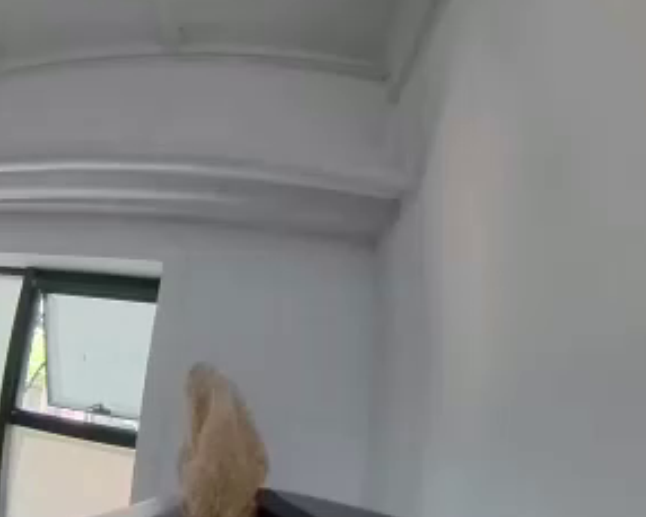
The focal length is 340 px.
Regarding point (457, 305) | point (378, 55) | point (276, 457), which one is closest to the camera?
point (457, 305)

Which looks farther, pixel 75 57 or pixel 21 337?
pixel 75 57

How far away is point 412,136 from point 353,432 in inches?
50.84

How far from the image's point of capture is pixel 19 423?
1.224m

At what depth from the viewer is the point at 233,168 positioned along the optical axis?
48.46 inches

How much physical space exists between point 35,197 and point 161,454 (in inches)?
53.38

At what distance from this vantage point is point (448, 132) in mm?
1162

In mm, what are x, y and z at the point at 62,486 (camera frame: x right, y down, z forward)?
(-1338, 1187, 1186)

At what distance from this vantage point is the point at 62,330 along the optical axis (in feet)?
5.001

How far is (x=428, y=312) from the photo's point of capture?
1.162 meters

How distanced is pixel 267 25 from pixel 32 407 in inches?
101.52

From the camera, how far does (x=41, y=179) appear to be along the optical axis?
3.891 feet

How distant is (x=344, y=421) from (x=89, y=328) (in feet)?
4.765

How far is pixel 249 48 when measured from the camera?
190.7 centimetres

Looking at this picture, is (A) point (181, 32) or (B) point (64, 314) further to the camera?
(A) point (181, 32)

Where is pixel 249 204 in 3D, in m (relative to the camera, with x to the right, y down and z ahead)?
(-0.306, -0.238, 1.455)

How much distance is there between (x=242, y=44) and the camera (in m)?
1.916
